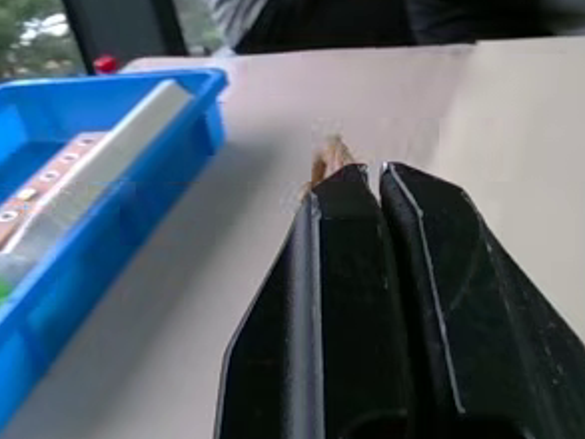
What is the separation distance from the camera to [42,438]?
0.417 metres

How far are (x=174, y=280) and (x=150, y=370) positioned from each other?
0.259ft

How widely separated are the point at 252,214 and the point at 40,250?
0.484 feet

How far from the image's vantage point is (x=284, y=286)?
0.076 meters

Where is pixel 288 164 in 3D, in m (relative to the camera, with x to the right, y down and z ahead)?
(-0.003, -0.042, 0.603)

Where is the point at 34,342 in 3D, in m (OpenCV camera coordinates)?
(-0.141, 0.067, 0.441)

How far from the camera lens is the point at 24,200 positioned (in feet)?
1.806

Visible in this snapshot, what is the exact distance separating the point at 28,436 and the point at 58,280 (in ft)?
0.283

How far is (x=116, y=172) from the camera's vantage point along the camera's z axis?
20.40 inches

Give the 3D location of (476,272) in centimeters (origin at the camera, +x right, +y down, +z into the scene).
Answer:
(1.6, 0.5, 7.1)

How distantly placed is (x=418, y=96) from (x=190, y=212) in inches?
9.02

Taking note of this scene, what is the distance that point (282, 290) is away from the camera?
0.247ft

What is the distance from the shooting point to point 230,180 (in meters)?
0.600

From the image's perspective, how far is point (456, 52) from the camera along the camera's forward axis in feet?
2.524

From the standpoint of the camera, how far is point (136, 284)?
1.680ft

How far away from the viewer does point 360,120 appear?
0.648 metres
